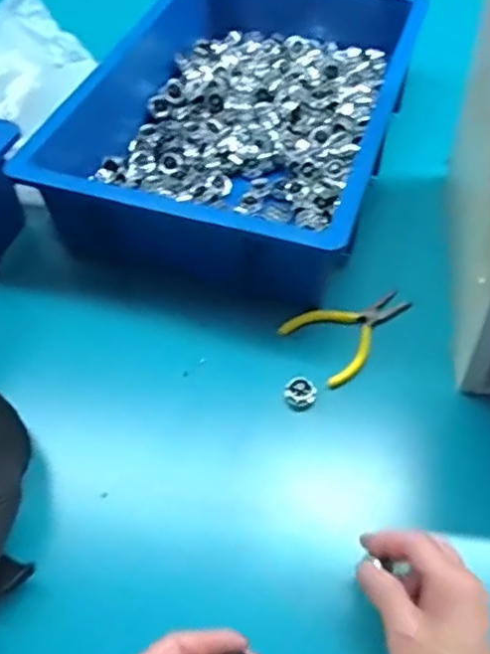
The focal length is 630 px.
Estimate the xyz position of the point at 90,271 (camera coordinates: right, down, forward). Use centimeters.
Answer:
(-14.9, -5.4, 62.6)

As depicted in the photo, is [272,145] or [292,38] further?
[292,38]

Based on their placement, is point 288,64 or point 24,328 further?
point 288,64

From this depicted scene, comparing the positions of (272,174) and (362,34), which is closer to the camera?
(272,174)

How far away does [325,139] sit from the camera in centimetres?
70.5

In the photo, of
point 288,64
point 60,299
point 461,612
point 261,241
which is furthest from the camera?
point 288,64

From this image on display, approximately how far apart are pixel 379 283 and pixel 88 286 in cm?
30.1

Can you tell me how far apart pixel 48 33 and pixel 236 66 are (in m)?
0.282

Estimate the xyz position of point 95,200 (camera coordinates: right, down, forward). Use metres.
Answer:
(-0.141, -0.121, 0.607)

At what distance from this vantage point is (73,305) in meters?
0.623

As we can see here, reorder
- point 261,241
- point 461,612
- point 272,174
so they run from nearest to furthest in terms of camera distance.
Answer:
1. point 461,612
2. point 261,241
3. point 272,174

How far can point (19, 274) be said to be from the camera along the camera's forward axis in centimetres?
63.7

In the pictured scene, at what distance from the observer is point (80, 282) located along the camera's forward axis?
0.626 m

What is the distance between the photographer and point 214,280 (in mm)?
592

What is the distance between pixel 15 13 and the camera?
872 millimetres

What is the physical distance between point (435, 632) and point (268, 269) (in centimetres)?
32.4

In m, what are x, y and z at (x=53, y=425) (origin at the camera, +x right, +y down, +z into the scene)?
(-0.167, 0.086, 0.576)

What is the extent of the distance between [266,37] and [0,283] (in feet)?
1.554

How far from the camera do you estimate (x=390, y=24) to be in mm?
784

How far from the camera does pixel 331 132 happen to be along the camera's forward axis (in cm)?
70.7

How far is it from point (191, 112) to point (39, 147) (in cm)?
21.2

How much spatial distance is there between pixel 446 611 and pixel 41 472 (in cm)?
33.1

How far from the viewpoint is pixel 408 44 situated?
69.5 centimetres
